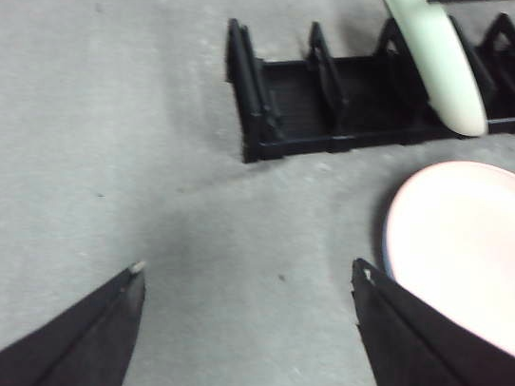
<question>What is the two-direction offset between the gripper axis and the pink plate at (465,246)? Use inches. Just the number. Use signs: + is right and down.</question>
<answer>+7.9, +5.4</answer>
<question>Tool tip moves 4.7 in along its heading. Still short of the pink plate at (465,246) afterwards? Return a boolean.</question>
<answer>true</answer>
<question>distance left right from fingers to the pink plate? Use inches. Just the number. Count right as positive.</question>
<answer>+7.9</answer>
